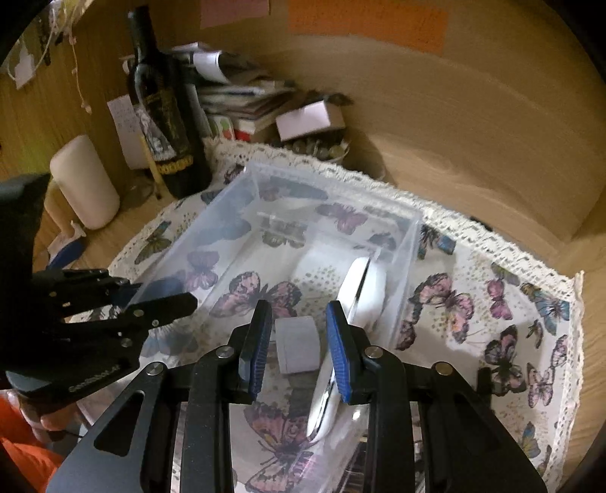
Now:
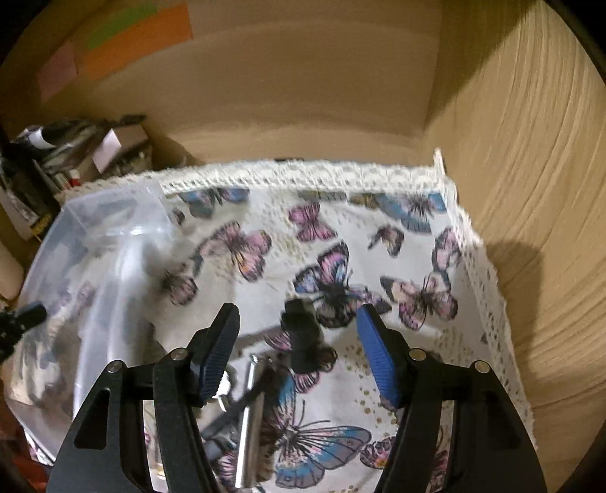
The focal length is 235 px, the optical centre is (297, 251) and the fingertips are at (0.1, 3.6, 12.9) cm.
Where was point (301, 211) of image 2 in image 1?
[495, 287]
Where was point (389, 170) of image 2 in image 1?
[547, 270]
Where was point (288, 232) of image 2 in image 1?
[486, 303]
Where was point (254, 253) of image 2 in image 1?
[462, 315]
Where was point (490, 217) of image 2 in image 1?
[594, 341]
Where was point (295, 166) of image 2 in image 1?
[495, 239]
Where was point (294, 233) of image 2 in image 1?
[489, 305]
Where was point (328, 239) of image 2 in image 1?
[507, 320]
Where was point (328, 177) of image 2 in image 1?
[512, 259]
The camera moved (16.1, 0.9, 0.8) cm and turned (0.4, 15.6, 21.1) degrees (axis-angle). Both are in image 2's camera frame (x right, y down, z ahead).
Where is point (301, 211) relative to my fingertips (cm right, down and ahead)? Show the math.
In image 1: (495, 287)
Lens distortion: too large to triangulate
Estimated depth ≈ 24.2 cm
Right of the camera = (x − centre x) × depth / focal length = (301 − 297) × 24.2 / 235 = 0.4 cm
Down from the camera = (y − centre y) × depth / focal length = (211 − 251) × 24.2 / 235 = -4.1 cm
From the fingertips = (right, down, depth) − fingertips = (0.4, -4.1, 24.2) − (0.1, 3.6, 12.9) = (0.3, -7.7, 11.3) cm
Would the fingertips close on that exact spot? no
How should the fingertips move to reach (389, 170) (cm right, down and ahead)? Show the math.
In image 1: (547, 270)
Lens distortion: too large to triangulate
Estimated depth ≈ 25.1 cm
Right of the camera ≈ 10.9 cm
Down from the camera ≈ -9.6 cm
From the fingertips = (right, down, depth) − fingertips = (10.9, -9.6, 25.1) − (0.1, 3.6, 12.9) = (10.8, -13.2, 12.2) cm
Would the fingertips close on that exact spot? no
